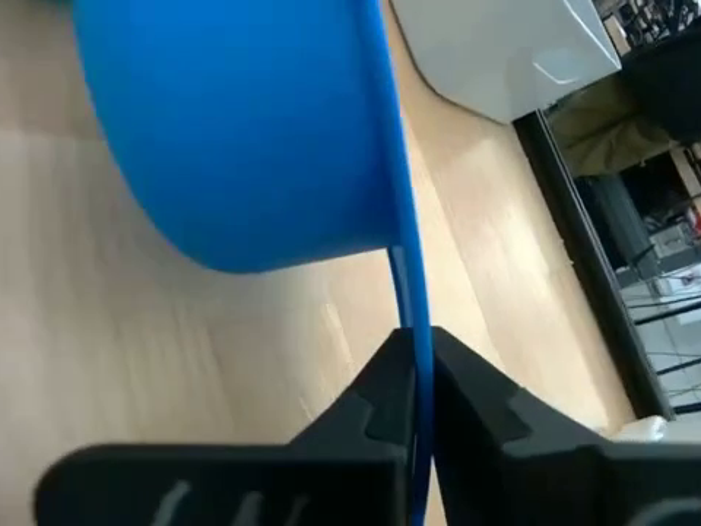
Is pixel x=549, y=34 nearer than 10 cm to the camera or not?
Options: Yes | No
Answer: No
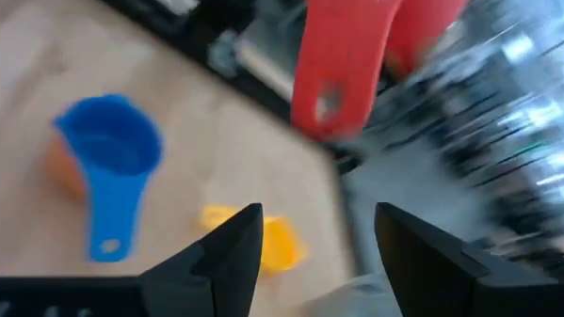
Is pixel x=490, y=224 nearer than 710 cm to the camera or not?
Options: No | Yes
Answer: Yes
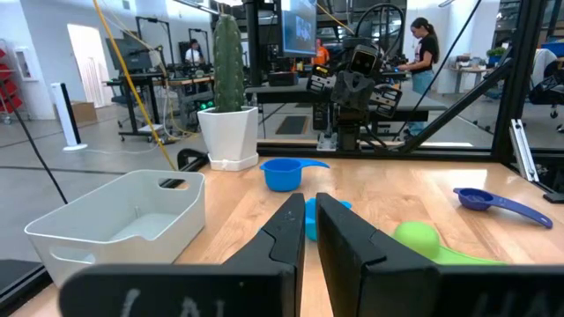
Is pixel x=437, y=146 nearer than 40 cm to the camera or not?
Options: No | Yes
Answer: No
